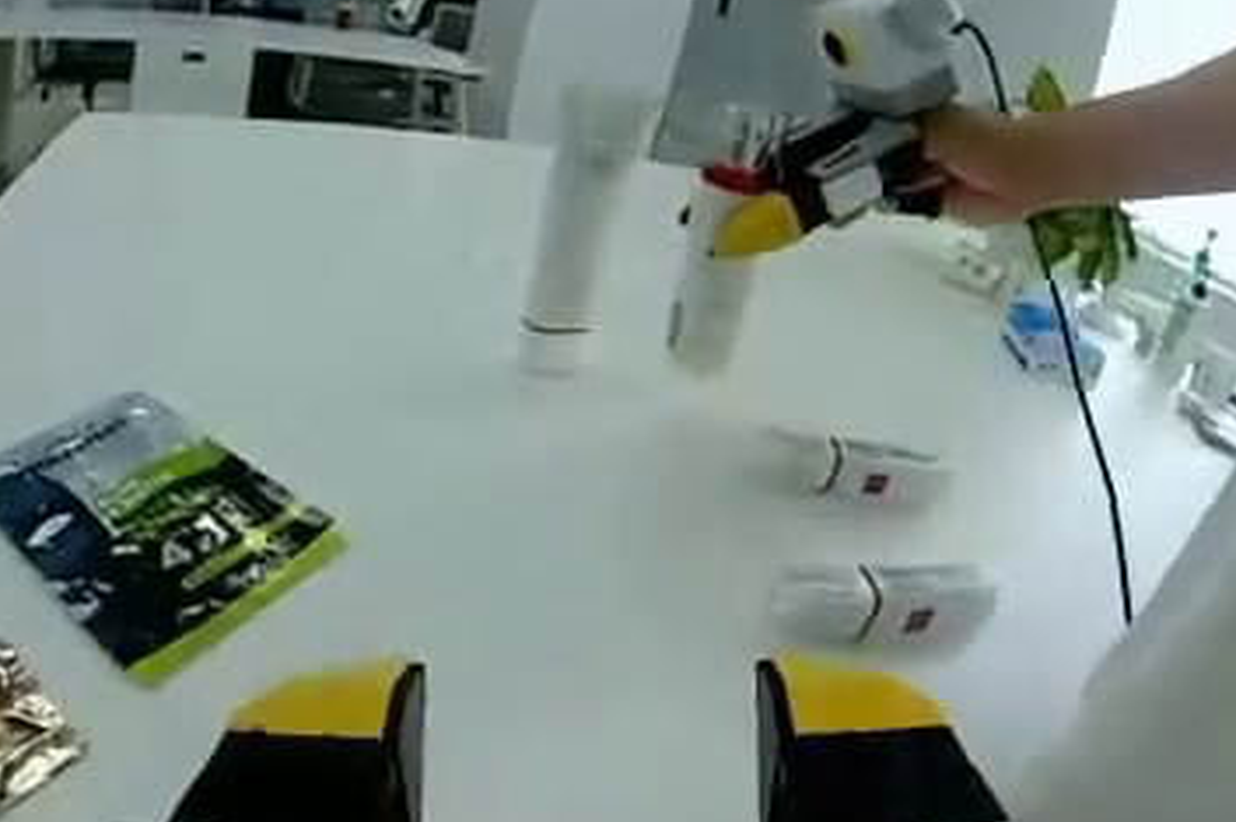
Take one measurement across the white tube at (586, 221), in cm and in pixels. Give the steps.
Physical size ≈ 18.0 cm
Edges: (557, 372), (612, 91)
Apparent size = √((612 − 557)² + (372 − 91)²) = 286 px
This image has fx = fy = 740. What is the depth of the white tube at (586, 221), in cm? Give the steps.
Distance = focal length × physical size ÷ apparent size = 740 × 18.0 ÷ 286 = 46.6 cm
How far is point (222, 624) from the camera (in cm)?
23.1
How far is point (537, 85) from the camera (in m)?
2.816
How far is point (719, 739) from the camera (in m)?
0.238
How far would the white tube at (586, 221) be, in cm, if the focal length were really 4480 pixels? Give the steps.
Distance = focal length × physical size ÷ apparent size = 4480 × 18.0 ÷ 286 = 282.0 cm
